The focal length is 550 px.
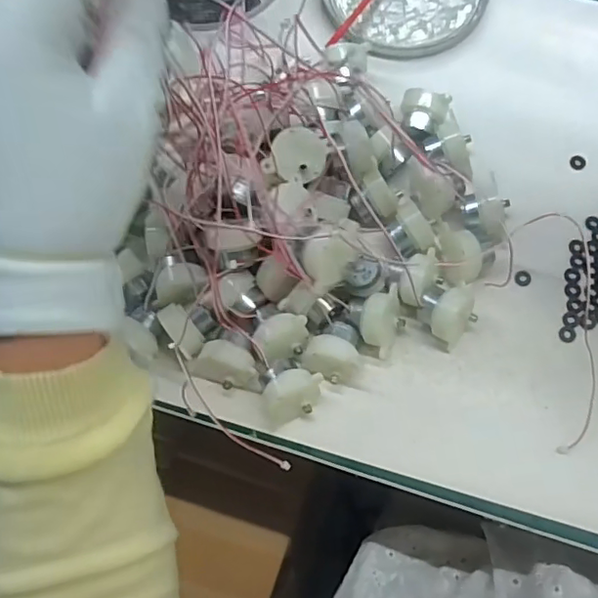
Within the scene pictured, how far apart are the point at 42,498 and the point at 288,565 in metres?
0.355

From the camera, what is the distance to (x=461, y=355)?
1.078 ft

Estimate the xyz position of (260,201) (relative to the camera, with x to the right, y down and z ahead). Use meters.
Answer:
(-0.020, -0.056, 0.325)

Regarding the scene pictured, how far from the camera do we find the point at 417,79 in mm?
392

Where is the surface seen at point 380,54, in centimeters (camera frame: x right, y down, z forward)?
(6.4, -18.2, 40.6)

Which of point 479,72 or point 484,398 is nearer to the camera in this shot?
point 484,398

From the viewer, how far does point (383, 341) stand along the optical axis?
32.4 centimetres

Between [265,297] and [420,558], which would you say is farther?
[420,558]

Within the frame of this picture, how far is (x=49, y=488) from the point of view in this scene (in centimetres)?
22.2

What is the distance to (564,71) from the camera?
1.232 ft

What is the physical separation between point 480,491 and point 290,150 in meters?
0.225

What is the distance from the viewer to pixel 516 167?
0.363 meters

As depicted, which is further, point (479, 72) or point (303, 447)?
point (479, 72)

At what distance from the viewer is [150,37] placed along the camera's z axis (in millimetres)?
224

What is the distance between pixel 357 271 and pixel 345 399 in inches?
3.09

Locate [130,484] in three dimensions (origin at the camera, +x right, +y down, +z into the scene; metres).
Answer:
(-0.073, 0.083, 0.254)

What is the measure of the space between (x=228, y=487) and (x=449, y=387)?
309mm

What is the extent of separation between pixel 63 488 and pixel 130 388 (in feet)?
0.147

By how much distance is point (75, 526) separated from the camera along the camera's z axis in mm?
228

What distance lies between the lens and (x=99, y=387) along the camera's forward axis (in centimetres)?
23.0

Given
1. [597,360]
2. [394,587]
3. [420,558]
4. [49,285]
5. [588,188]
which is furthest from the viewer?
[420,558]

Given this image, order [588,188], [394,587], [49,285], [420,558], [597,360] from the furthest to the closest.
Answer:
[420,558] → [394,587] → [588,188] → [597,360] → [49,285]

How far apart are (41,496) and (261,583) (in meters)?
0.374
